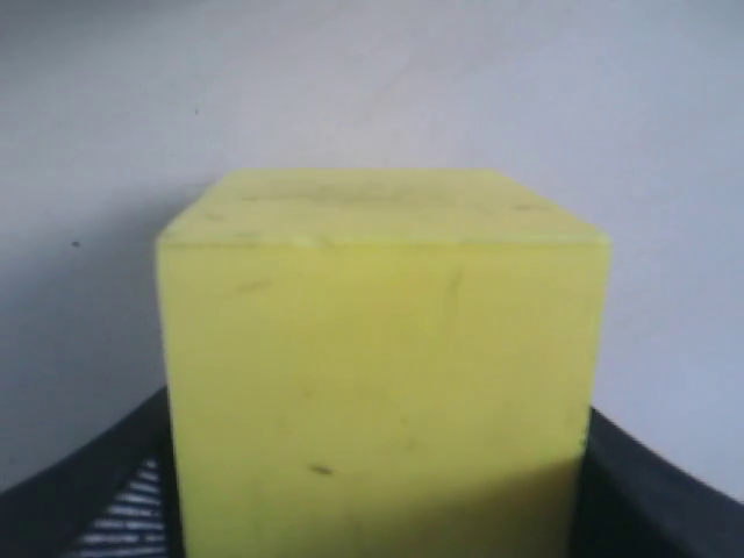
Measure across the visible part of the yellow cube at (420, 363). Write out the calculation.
Physical size ≈ 5.3 cm
Opposite edges: (167, 363), (594, 363)
Size in pixels = 594 - 167 = 427 px
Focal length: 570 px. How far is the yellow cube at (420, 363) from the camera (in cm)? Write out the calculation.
Depth = focal length * physical size / size in pixels = 570 * 5.3 / 427 = 7.1 cm
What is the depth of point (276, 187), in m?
0.100
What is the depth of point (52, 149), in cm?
13.1
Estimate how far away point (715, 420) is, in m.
0.198
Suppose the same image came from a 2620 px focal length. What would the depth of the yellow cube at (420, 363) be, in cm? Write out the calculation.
Depth = focal length * physical size / size in pixels = 2620 * 5.3 / 427 = 32.5 cm
